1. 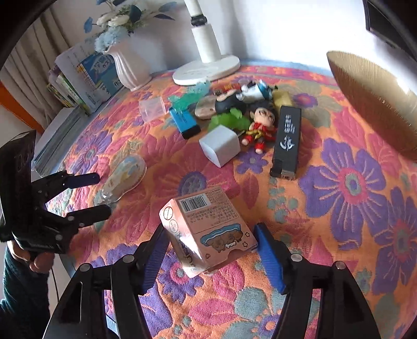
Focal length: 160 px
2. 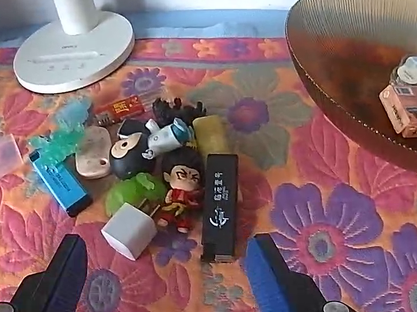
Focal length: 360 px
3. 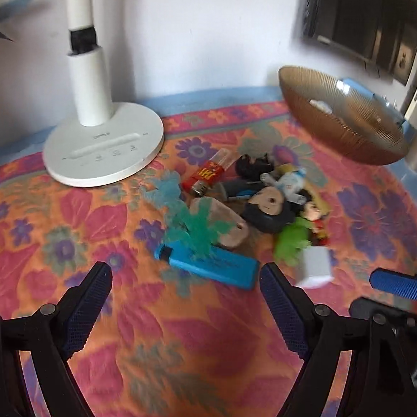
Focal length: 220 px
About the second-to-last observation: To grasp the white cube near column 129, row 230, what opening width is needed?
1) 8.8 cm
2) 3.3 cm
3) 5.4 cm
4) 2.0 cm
2)
